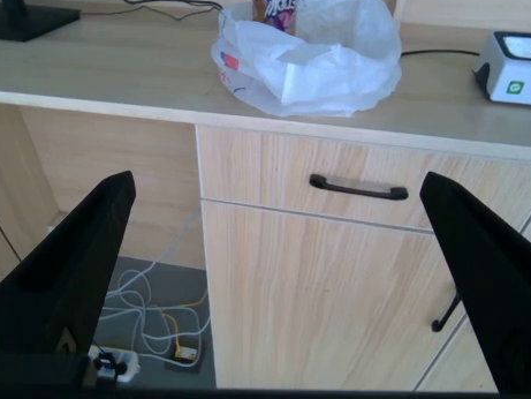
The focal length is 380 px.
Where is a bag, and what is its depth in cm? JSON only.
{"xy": [324, 72], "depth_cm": 36.4}
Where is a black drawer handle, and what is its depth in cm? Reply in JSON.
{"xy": [397, 193], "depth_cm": 44.9}
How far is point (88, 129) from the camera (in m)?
1.003
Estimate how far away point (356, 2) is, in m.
0.532
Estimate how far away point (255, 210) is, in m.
0.522
